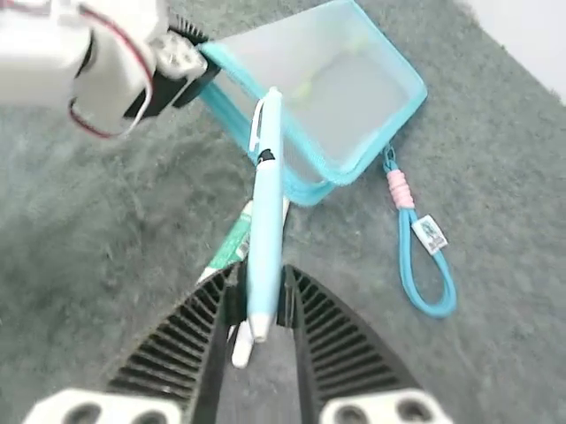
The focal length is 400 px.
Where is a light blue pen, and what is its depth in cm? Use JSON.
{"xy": [266, 231], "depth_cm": 14.2}
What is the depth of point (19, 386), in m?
0.239
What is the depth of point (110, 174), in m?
0.292
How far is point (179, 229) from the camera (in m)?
0.290
